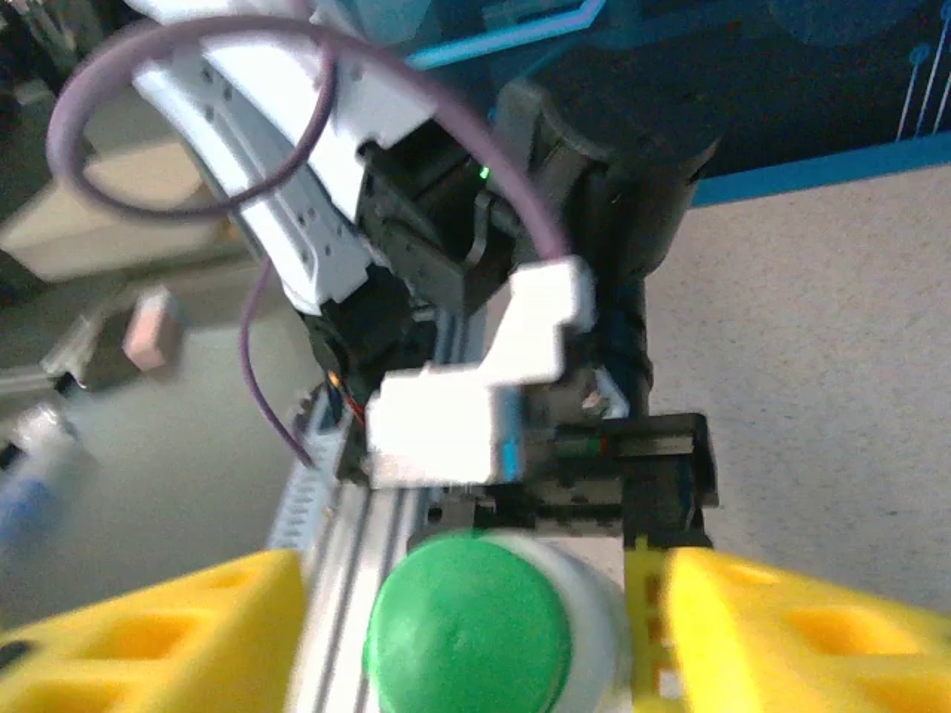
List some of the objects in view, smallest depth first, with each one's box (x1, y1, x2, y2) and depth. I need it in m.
clear plastic bottle: [0, 404, 83, 556]; 0.669 m
beige box: [0, 140, 226, 282]; 0.847 m

